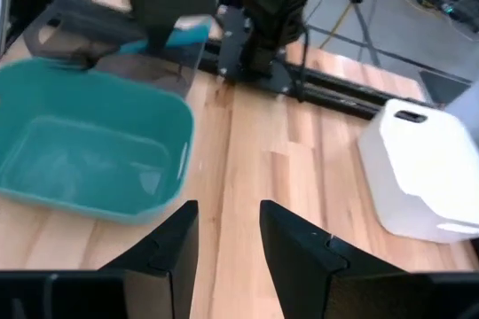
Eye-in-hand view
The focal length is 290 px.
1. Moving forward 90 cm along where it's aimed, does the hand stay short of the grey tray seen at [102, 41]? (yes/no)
No
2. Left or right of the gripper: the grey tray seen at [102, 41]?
Left
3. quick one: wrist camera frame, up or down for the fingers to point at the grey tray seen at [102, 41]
Up
